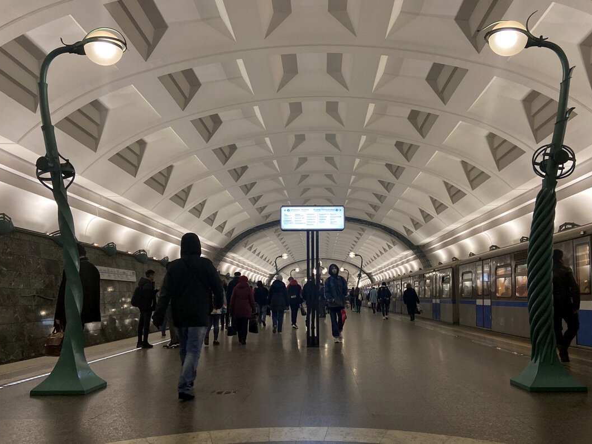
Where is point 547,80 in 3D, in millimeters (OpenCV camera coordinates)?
(5223, -2940, 10506)

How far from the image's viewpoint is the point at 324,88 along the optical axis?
1339 cm

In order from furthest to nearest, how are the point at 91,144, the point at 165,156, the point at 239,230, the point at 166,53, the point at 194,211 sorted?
the point at 239,230, the point at 194,211, the point at 165,156, the point at 91,144, the point at 166,53

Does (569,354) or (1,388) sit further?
(569,354)

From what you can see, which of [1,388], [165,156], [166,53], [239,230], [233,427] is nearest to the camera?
[233,427]

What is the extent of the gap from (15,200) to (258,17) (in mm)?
6680

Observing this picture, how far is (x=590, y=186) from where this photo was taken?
42.9 feet

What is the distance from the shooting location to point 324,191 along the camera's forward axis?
88.6 ft

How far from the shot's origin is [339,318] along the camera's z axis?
12.7 m

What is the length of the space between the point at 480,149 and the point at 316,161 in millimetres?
7271

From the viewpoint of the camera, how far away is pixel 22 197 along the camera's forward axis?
11.4 metres

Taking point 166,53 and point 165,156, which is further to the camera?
point 165,156

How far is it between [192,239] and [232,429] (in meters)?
2.51

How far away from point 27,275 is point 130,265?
7.28 meters

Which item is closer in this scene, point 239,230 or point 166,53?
point 166,53

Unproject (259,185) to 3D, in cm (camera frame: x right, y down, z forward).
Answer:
(-175, -176, 2397)

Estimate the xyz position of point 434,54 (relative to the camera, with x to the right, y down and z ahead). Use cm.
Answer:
(292, -354, 1064)

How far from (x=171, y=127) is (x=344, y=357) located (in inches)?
336

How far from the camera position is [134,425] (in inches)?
169

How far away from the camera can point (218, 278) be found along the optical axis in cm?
588

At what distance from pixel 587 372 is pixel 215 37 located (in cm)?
892

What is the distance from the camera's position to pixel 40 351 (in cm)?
1072

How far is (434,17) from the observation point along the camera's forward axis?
10396 millimetres
